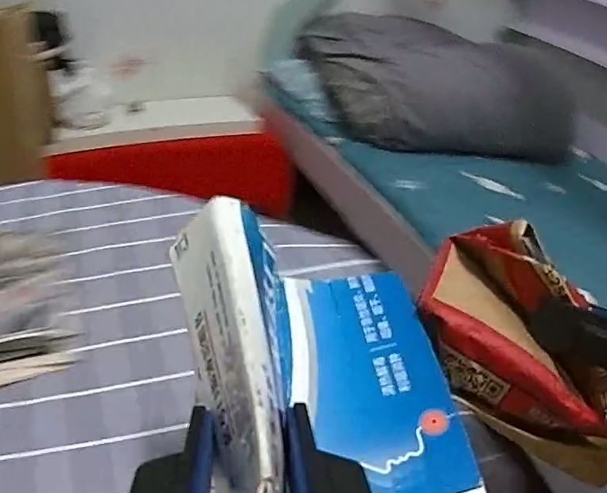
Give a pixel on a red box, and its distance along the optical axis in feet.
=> (178,164), 4.8 ft
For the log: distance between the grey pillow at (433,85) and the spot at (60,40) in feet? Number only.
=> 3.7
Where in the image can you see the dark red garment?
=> No dark red garment visible
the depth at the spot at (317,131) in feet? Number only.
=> 4.8
